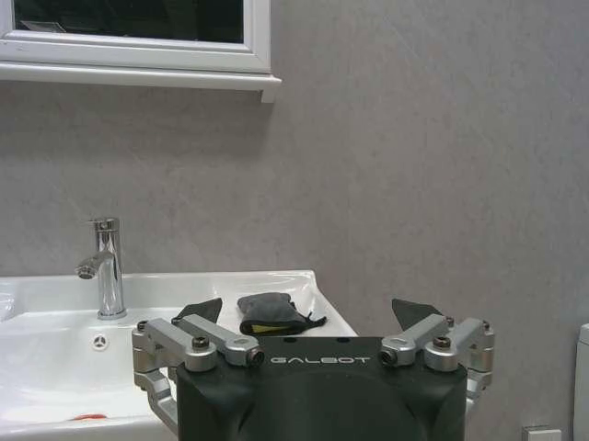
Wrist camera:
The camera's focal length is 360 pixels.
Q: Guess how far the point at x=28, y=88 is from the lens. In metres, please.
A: The depth is 0.684 metres.
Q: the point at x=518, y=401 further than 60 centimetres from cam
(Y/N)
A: Y
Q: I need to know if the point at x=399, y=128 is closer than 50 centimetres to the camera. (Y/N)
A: N
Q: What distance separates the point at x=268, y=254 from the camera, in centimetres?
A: About 76.9 centimetres from the camera.
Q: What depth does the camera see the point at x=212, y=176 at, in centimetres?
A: Close to 74.1 centimetres.
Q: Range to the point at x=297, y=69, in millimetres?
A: Looks like 751 millimetres.
